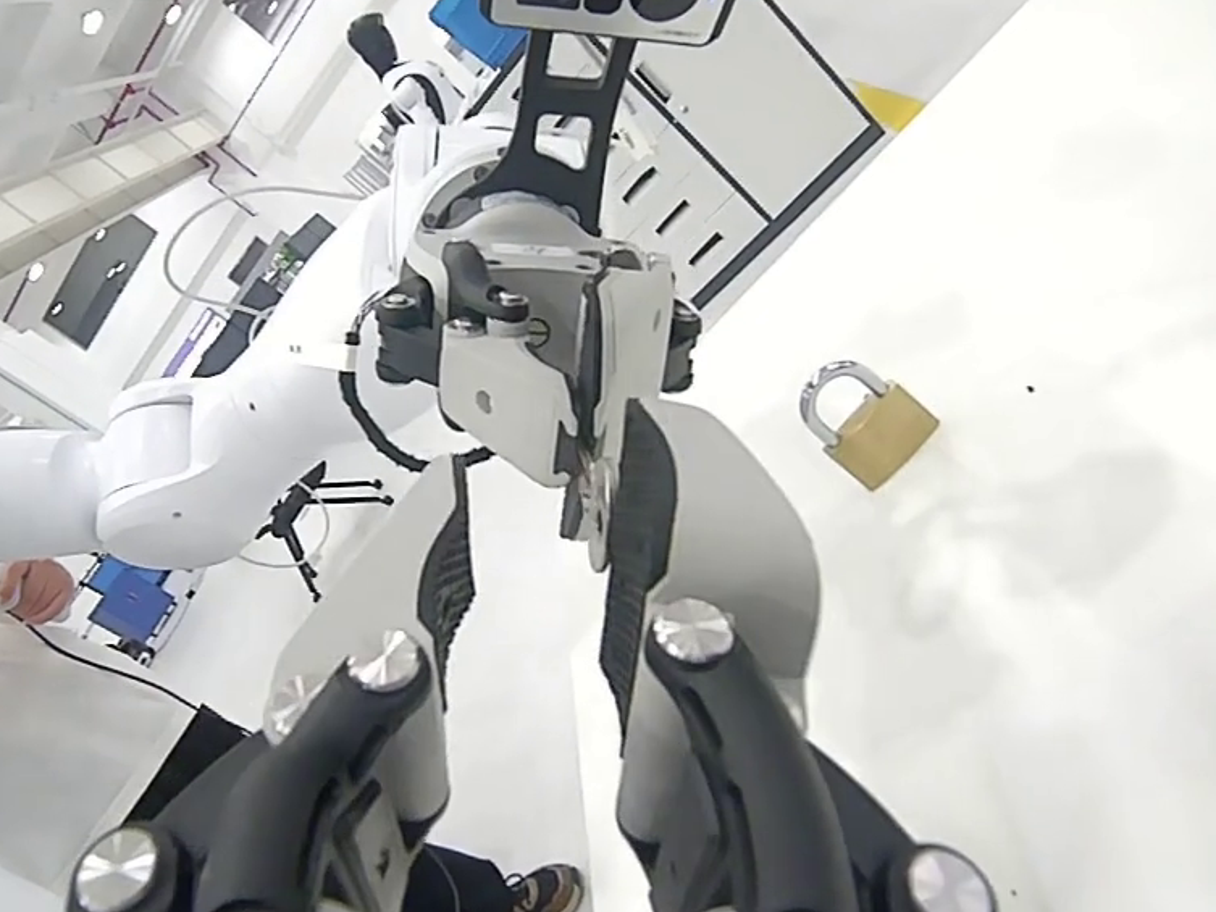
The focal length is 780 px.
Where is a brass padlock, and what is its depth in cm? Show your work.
Pixel: (890, 425)
Endpoints: (830, 454), (892, 384)
Size in the image = sqrt((892 - 830)**2 + (454 - 384)**2) = 94 px
Physical size ~ 4.0 cm
Distance = focal length * physical size / size in the image = 780 * 4.0 / 94 = 33.2 cm
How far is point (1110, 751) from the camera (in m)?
0.218
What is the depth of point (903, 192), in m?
0.481
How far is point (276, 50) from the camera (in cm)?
569.2
